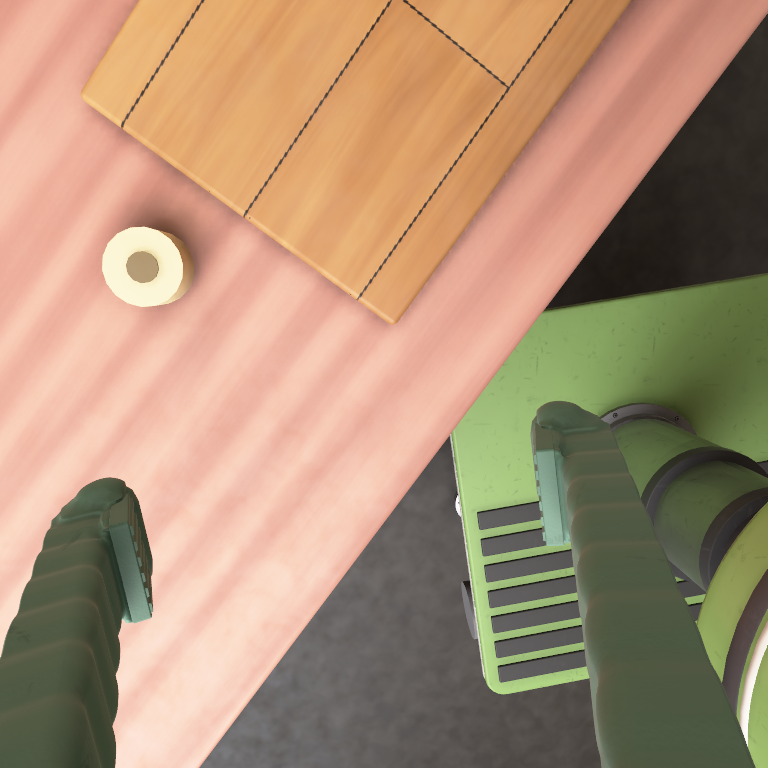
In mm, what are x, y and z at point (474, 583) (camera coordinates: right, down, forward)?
(135, 297, 922)

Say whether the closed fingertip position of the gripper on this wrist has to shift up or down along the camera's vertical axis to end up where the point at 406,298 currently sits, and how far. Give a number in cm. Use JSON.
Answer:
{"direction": "up", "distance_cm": 12.2}

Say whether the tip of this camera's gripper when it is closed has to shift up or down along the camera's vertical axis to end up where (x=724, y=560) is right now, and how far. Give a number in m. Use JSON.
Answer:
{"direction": "down", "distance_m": 0.089}

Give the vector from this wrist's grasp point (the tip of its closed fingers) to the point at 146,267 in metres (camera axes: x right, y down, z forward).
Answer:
(-0.194, -0.142, 0.316)

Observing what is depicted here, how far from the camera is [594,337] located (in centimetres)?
86.9

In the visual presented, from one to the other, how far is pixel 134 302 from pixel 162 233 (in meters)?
0.07

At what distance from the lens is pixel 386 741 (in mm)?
1541

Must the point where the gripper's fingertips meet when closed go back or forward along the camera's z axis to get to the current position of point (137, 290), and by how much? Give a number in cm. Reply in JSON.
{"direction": "forward", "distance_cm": 32.1}

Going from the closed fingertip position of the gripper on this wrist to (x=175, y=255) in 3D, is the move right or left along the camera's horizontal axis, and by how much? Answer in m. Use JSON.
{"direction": "left", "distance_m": 0.169}

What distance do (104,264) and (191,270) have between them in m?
0.07

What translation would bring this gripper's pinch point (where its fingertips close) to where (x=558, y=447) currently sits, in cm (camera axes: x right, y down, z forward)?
(7.0, -2.0, -3.7)

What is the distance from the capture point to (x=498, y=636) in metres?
0.94

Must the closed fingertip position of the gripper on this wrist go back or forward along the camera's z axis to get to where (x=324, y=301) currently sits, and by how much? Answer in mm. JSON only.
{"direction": "forward", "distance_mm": 381}

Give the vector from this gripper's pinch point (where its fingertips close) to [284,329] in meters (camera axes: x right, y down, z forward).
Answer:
(-0.083, -0.093, 0.383)

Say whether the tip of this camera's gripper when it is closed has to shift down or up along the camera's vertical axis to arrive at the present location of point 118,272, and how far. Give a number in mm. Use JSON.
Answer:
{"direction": "up", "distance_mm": 138}

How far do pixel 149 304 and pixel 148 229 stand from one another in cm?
6.5

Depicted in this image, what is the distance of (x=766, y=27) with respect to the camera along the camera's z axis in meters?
1.31

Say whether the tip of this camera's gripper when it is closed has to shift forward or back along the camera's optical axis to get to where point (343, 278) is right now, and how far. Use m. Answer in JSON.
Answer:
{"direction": "forward", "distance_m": 0.361}

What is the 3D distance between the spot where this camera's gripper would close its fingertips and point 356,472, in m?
0.42

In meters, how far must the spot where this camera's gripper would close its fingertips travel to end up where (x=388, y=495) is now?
0.43
